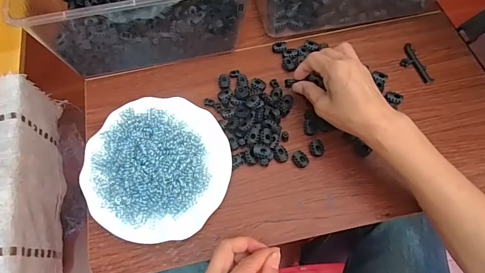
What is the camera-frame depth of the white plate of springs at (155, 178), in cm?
40.3
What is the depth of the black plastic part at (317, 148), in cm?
41.4
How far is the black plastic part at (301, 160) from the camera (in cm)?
40.9
